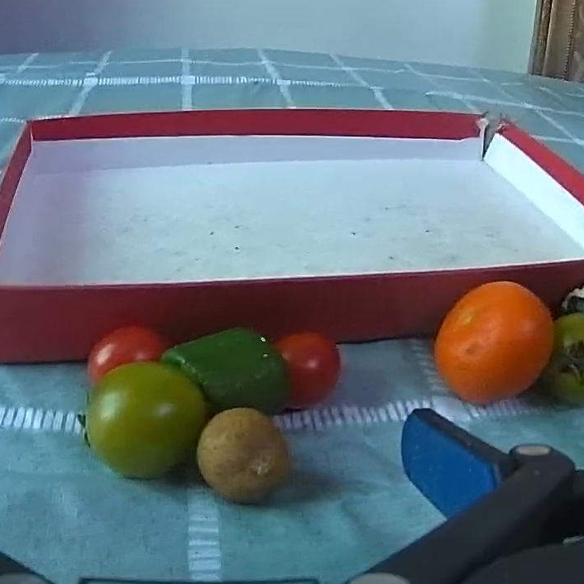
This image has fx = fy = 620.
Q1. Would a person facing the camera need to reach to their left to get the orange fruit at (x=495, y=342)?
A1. Yes

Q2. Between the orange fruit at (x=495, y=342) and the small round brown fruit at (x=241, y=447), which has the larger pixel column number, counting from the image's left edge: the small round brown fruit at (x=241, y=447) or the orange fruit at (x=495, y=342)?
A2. The orange fruit

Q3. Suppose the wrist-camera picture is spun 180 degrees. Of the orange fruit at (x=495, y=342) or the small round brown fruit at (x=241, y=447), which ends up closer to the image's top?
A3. The small round brown fruit

